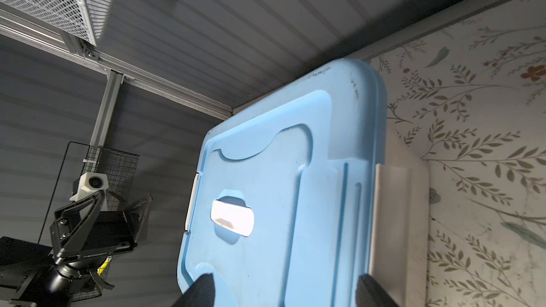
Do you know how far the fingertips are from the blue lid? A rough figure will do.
9 centimeters
